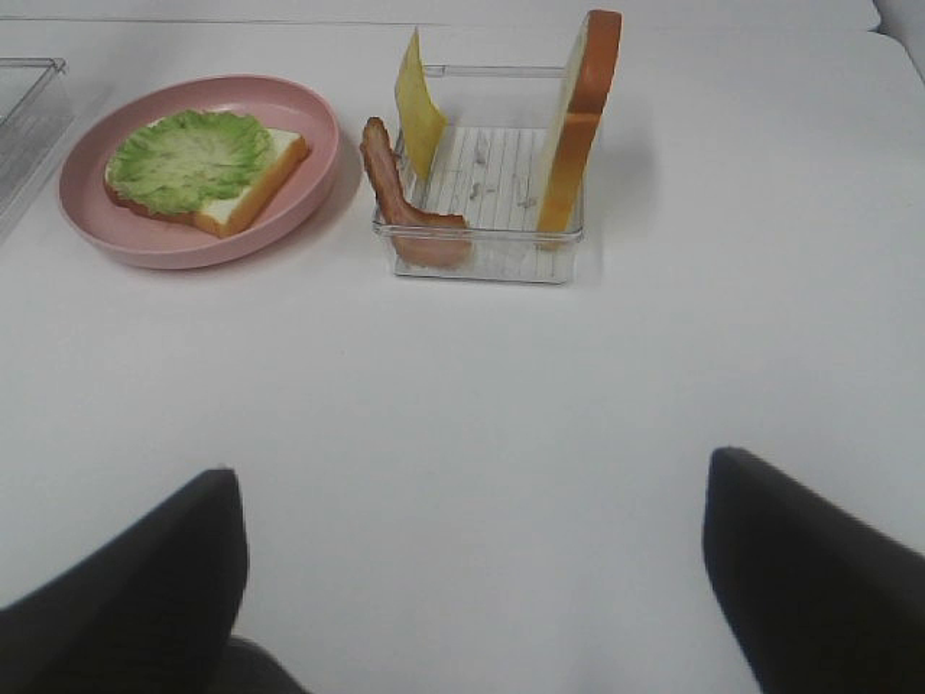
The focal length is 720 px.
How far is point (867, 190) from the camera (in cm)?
52.2
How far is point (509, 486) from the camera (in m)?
0.385
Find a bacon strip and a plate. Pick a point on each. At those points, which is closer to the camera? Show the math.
Bacon strip: pixel (419, 252), depth ≈ 46.8 cm
Plate: pixel (284, 104), depth ≈ 59.9 cm
Depths: 46.8 < 59.9
Answer: bacon strip
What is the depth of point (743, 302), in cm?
45.9
